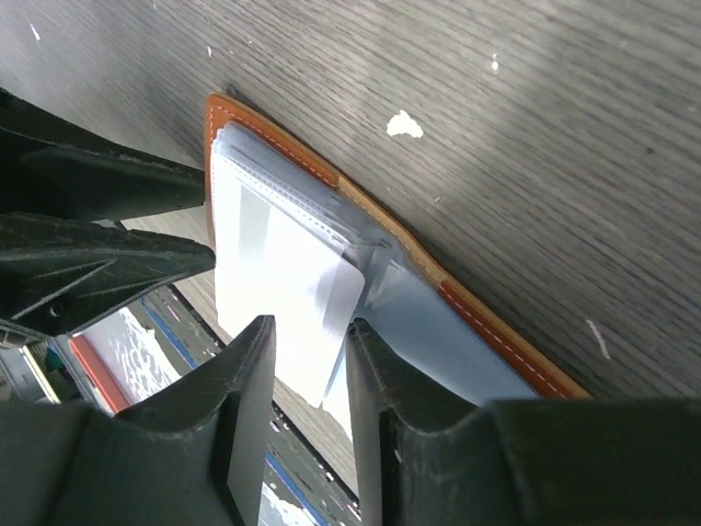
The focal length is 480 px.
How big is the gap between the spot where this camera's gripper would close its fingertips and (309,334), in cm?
1.4

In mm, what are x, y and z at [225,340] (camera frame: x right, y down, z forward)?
(-75, 46, 277)

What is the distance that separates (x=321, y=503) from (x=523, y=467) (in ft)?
0.924

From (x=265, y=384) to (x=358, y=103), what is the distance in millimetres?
75

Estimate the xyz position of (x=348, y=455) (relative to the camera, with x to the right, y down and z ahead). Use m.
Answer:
(-0.001, 0.091, 0.224)

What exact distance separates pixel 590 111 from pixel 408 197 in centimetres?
4.9

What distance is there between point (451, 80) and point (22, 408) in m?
0.096

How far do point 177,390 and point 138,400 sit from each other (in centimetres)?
60.0

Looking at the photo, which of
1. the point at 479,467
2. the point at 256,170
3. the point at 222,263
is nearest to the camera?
the point at 479,467

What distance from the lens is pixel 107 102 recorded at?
9.49 inches

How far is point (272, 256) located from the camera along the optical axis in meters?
0.152

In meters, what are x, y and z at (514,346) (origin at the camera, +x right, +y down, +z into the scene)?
(0.039, 0.020, 0.117)

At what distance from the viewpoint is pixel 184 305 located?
302mm

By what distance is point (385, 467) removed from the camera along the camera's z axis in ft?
0.207

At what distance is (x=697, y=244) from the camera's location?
8.4 cm

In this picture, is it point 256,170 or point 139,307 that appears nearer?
point 256,170

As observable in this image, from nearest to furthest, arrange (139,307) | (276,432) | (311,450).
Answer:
(311,450) → (276,432) → (139,307)

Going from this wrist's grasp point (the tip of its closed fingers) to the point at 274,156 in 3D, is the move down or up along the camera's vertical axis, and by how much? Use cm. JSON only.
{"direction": "up", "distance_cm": 5.3}

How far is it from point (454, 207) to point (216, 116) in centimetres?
9.2

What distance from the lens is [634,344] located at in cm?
10.0

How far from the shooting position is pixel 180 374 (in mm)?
375

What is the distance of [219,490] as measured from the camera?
6.3 centimetres

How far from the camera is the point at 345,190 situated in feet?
0.451

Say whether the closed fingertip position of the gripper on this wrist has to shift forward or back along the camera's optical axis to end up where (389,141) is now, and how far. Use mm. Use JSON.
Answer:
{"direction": "back", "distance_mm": 28}

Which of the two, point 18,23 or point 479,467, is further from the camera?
point 18,23

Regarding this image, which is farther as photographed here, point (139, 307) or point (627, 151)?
point (139, 307)

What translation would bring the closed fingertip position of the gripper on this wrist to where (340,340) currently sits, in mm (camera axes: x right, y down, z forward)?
(10, 5, 4)
